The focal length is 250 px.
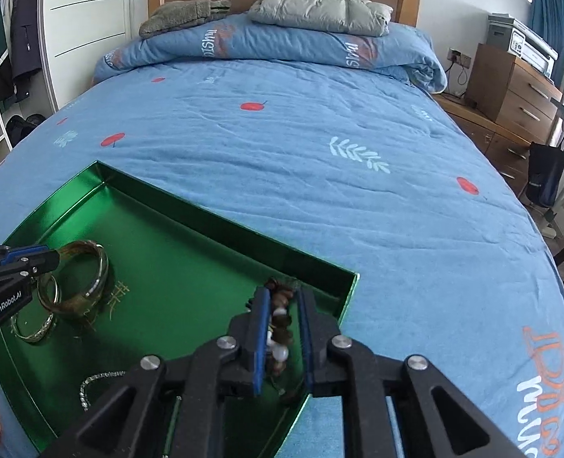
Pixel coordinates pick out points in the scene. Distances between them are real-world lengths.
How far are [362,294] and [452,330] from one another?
8.4 centimetres

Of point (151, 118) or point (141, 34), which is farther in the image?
point (141, 34)

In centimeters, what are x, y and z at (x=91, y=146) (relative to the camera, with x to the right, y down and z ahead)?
(-32.1, -13.8, 31.5)

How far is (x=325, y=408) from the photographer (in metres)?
0.119

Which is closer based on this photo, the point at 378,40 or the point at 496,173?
the point at 496,173

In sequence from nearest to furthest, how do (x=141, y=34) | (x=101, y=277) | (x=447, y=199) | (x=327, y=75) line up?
(x=101, y=277) < (x=447, y=199) < (x=327, y=75) < (x=141, y=34)

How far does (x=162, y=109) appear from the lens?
412mm

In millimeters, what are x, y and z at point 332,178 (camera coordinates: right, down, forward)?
(57, -58, 278)

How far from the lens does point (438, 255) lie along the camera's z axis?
0.204 meters

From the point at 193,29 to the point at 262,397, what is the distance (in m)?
1.155

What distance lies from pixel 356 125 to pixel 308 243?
0.937 ft

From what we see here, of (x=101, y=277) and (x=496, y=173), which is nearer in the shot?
(x=101, y=277)

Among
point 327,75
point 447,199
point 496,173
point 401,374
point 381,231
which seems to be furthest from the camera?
point 327,75

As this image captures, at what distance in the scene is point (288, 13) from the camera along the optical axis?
0.645 metres

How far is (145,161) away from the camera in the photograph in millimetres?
282

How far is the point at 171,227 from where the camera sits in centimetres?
20.3

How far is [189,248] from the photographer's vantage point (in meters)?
0.190

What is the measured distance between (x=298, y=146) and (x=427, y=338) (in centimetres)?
27.1

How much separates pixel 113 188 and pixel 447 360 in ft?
1.168

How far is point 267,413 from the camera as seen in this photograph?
0.115m

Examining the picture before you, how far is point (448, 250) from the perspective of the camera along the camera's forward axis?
0.209 metres

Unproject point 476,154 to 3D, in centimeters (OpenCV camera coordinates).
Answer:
(42.5, -16.2, 40.9)
